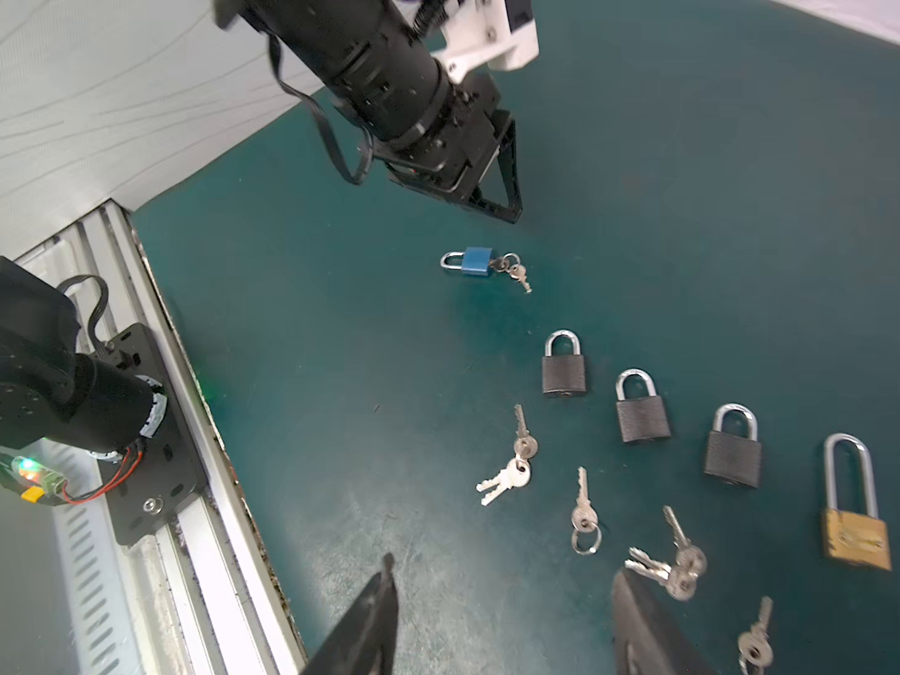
Q1. In the photo, is the small key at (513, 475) further right or further left than the black padlock at (731, 452)?
A1. left

Q2. Look at the blue padlock at (477, 257). Is the brass padlock at (854, 534) closer to the camera than that, or farther?
A2. closer

Q3. The small key stays put; if you carried the brass padlock at (854, 534) there, would you move it right or left across the image?
A3. left

Q4. Which horizontal direction does the brass padlock at (854, 534) take toward the blue padlock at (477, 257) in this image, right or left?
A4. left

Q5. Toward the blue padlock at (477, 257) in the image: is the brass padlock at (854, 534) moved up or down?
A5. up

Q6. If someone slid the small key over to the blue padlock at (477, 257), would it travel up or down in the frame?
A6. up

Q7. If someone slid the blue padlock at (477, 257) over to the black padlock at (731, 452), would it travel up or down in the frame?
A7. down

